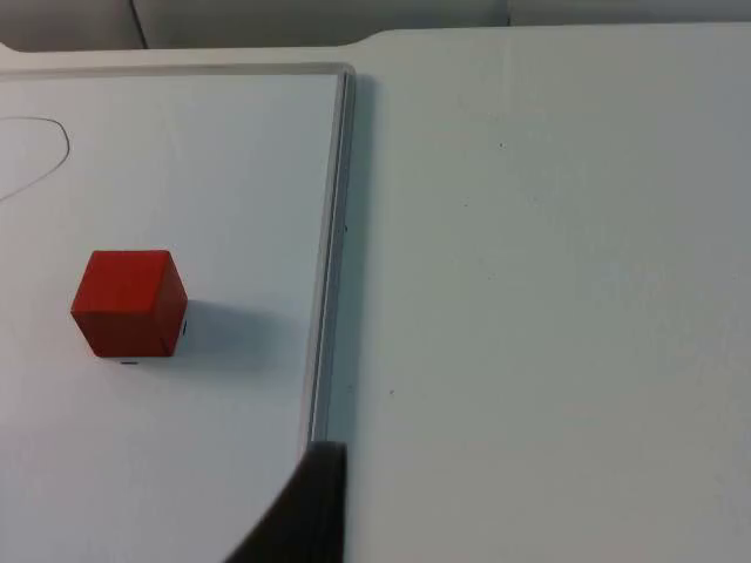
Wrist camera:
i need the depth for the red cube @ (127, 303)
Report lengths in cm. 42.5 cm.
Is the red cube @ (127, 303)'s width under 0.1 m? Yes.
